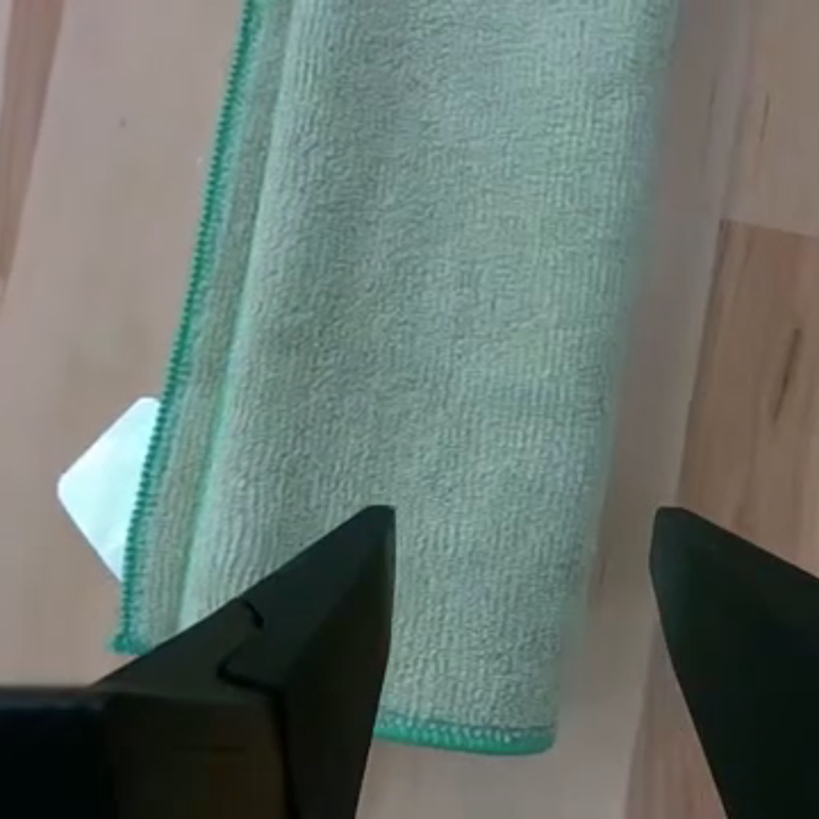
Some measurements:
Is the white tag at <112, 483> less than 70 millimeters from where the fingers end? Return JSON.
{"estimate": false}
